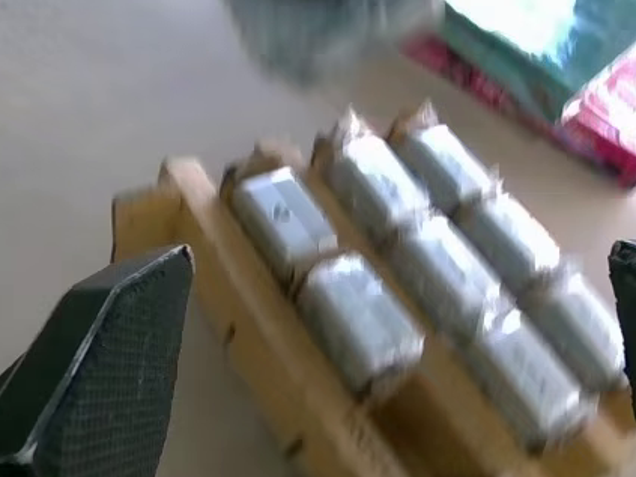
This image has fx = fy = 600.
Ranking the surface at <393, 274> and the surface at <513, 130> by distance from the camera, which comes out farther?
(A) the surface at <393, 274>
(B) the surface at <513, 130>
B
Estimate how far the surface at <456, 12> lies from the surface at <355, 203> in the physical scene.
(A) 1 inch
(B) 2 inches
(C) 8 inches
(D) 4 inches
C
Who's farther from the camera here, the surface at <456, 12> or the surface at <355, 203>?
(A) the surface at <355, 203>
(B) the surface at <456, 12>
B
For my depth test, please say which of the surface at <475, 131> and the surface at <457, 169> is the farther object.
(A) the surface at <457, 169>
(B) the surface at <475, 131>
B
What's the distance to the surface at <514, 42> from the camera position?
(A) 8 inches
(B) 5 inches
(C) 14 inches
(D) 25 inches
C
